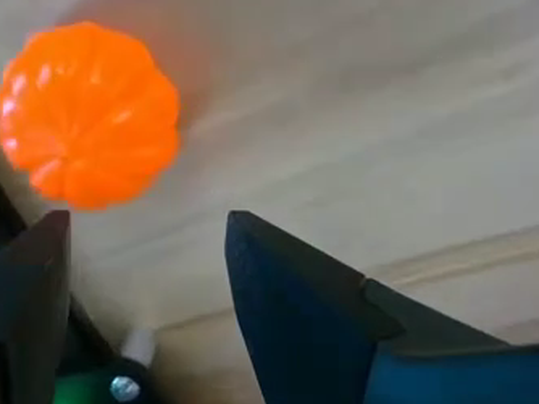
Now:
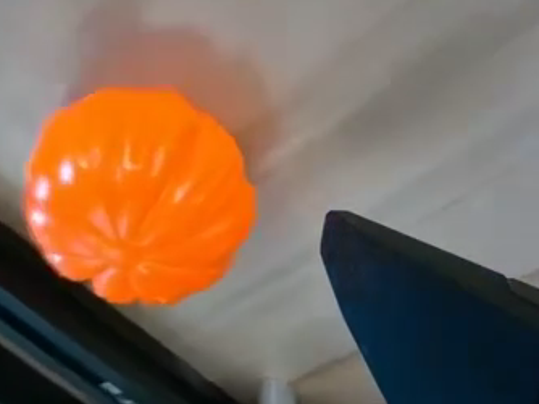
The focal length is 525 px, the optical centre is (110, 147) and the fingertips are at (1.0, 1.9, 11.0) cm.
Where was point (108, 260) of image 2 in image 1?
[55, 153]
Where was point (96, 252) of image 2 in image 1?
[47, 144]
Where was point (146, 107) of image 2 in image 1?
[119, 45]
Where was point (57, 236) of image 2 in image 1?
[19, 123]
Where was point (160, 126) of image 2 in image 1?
[125, 61]
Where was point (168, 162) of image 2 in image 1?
[123, 89]
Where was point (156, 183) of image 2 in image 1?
[110, 101]
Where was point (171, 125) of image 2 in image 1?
[133, 63]
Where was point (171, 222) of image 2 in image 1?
[112, 135]
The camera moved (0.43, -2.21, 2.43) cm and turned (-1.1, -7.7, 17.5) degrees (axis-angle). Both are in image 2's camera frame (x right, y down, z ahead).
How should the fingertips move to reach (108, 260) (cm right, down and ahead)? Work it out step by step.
In image 1: (55, 153)
Lens distortion: small
Corrected for the turn = (55, 153) rotated by (1.1, 7.7, -17.5) degrees = (127, 149)
Shift in y = 149 - 260 = -111 px
Pixels from centre = 149 - 147 = 2 px
Depth = (focal length * move down - pixels from centre * move ahead) / shift = (525 * (-2.21) - 2 * 2.43) / (-111) = (-1160.25 - 4.86) / (-111) = -1165.11 / (-111) = 10.5 cm
Right of the camera = (x - centre x) * depth / focal length = (108 - 110) * 10.5 / 525 = 0.0 cm
Down from the camera = (y - centre y) * depth / focal length = (260 - 147) * 10.5 / 525 = 2.3 cm
From the fingertips = (right, down, depth) - fingertips = (0.0, 2.3, 10.5) - (1.0, 1.9, 11.0) = (-1.0, 0.4, -0.5) cm
Between the fingers? yes
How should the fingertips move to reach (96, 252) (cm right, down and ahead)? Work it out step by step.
In image 1: (47, 144)
Lens distortion: small
Corrected for the turn = (47, 144) rotated by (1.1, 7.7, -17.5) degrees = (117, 142)
Shift in y = 142 - 252 = -110 px
Pixels from centre = 142 - 147 = -5 px
Depth = (focal length * move down - pixels from centre * move ahead) / shift = (525 * (-2.21) - (-5) * 2.43) / (-110) = (-1160.25 - (-12.15)) / (-110) = -1148.1 / (-110) = 10.4 cm
Right of the camera = (x - centre x) * depth / focal length = (96 - 110) * 10.4 / 525 = -0.3 cm
Down from the camera = (y - centre y) * depth / focal length = (252 - 147) * 10.4 / 525 = 2.1 cm
From the fingertips = (right, down, depth) - fingertips = (-0.3, 2.1, 10.4) - (1.0, 1.9, 11.0) = (-1.3, 0.2, -0.6) cm
Between the fingers? yes
